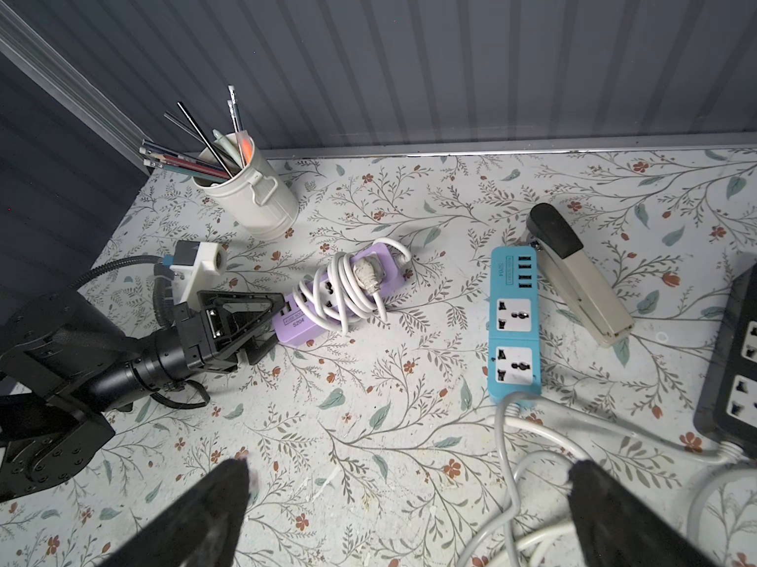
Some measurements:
[request] If a cursor moved straight across the picture from left to right, would it pass the black power strip at pixel <749, 401> before the stapler?
[reply] no
[request] After the wrist spins the camera half a turn around its viewing axis, where would the black power strip at pixel <749, 401> be relative to the blue power strip at pixel <513, 296>: left or right?
[reply] left
[request] If someone looks at a mirrored copy of this photo, which side, right or left, should they search for the blue power strip at pixel <513, 296>?
[reply] left
[request] Compared with panning right, does panning the camera left carry more or less chance of the stapler blocking the middle of the view?
[reply] less
[request] Rejecting the object shown lower in the frame, which of the blue power strip at pixel <513, 296> or the black power strip at pixel <749, 401> would be chosen?
[reply] the blue power strip
